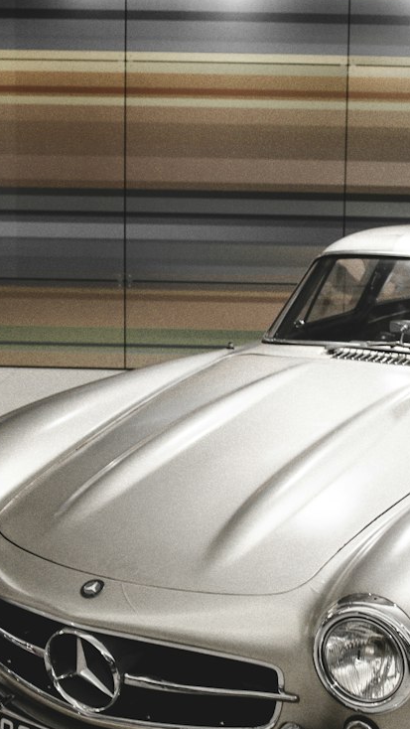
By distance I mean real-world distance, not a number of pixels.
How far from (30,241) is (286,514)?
21.4ft

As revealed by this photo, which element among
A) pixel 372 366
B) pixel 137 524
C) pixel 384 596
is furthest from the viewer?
pixel 372 366

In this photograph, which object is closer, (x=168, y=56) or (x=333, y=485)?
(x=333, y=485)

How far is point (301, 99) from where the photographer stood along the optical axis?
28.4 ft

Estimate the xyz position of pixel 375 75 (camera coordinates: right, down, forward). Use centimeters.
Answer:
(132, -223, 861)

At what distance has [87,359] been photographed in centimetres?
913

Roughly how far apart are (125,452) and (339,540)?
824mm

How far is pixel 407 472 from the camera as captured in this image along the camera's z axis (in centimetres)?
295

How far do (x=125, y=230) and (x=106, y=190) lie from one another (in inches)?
13.6

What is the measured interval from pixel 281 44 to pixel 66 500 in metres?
6.29

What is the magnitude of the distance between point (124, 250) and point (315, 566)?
257 inches

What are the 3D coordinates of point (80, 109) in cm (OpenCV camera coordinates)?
(-95, -196, 875)

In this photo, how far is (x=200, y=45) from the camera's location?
861 centimetres

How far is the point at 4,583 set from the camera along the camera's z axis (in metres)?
2.82

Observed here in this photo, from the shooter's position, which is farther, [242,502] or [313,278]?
[313,278]

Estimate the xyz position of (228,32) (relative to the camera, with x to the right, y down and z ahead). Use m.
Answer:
(0.18, -2.54, 8.58)

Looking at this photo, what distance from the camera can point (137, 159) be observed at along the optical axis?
880 centimetres

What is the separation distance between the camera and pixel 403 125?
8.70 meters

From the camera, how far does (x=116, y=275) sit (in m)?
8.97

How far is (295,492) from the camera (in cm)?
289

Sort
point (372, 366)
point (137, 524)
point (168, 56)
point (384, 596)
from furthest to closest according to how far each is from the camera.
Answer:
point (168, 56) > point (372, 366) > point (137, 524) > point (384, 596)

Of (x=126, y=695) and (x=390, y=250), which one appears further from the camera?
(x=390, y=250)

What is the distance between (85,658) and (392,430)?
107 centimetres
